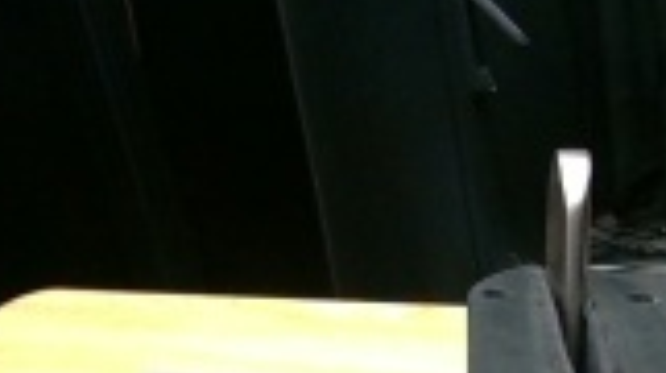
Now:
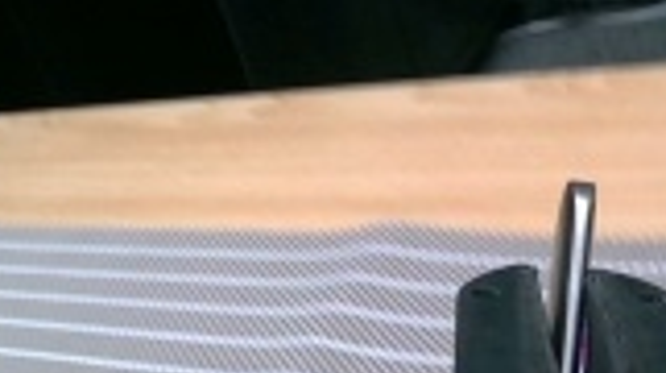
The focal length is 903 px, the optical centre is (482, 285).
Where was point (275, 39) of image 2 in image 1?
[365, 254]
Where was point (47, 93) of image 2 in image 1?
[160, 277]
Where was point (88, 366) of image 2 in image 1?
out of view
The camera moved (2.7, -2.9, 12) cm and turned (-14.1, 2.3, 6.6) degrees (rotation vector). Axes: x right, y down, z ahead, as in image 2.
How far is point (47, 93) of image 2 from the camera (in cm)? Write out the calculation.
In image 1: (160, 277)
Lens distortion: small
With the camera's turn undone = (160, 277) rotated by (14.1, -2.3, -6.6) degrees = (97, 90)
Parallax in x = 97 − 47 = 50 px
Pixels from centre = 97 − 482 = -385 px
Depth = (focal length × move right − pixels from centre × move ahead) / parallax = (903 × 2.7 − (-385) × 12) / 50 = (2438.1 − (-4620)) / 50 = 7058.1 / 50 = 141.2 cm
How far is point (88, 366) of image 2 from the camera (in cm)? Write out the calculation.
In image 1: out of view, so can't triangulate
Depth by eye ≈ 26.5 cm
